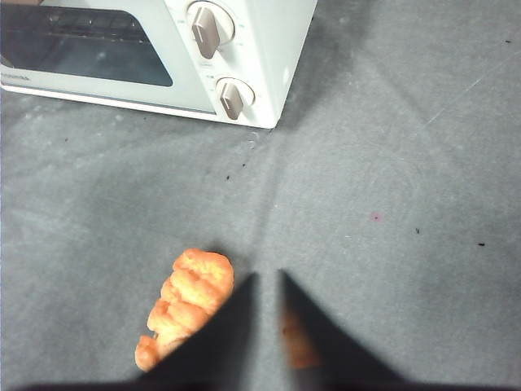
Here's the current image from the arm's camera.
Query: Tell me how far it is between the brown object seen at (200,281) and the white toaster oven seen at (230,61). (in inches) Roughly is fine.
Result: Straight-line distance, the brown object seen at (200,281) to the white toaster oven seen at (230,61): 7 inches.
